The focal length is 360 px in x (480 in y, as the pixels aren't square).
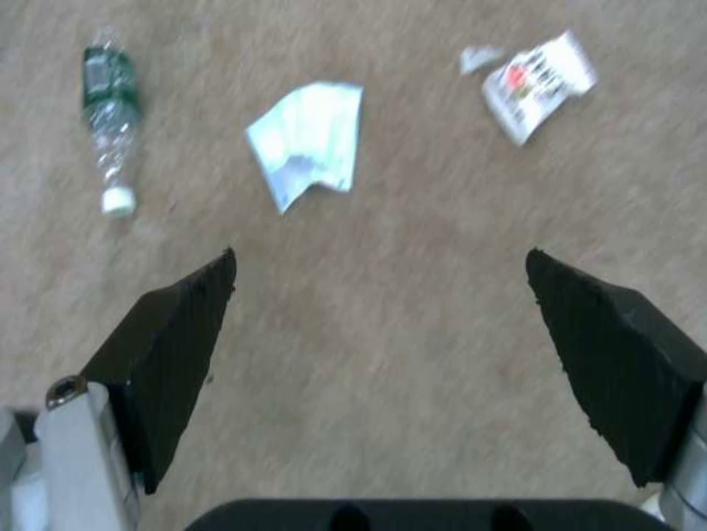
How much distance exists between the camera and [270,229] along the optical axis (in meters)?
0.370

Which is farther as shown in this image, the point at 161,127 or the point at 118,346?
the point at 161,127

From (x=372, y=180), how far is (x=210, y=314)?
265mm

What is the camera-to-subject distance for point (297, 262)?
357mm

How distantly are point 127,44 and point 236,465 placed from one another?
16.54 inches

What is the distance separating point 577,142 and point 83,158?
55.8 cm

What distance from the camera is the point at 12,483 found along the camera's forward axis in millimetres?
63

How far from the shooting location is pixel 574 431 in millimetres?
283

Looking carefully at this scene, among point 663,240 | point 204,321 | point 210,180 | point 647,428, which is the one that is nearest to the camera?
point 647,428

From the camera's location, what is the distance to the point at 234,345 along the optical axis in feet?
1.179

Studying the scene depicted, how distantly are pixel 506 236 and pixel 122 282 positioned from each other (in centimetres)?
41.1

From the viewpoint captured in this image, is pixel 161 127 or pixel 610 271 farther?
pixel 161 127

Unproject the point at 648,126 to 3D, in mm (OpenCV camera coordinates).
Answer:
(249, -84, 304)

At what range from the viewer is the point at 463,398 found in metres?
0.304

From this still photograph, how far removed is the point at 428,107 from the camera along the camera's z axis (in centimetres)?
35.2

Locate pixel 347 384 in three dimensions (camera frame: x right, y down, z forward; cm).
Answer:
(-0.8, 8.6, 32.7)

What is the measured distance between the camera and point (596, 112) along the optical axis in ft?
1.036

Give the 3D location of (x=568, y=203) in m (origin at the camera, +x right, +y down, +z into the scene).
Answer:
(0.184, -0.036, 0.309)

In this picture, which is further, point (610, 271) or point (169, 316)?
point (610, 271)

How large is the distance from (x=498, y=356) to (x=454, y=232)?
89mm

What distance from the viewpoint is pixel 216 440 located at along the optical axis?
34.7 cm

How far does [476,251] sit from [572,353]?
0.225 m

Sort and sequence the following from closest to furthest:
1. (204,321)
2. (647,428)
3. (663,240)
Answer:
1. (647,428)
2. (204,321)
3. (663,240)
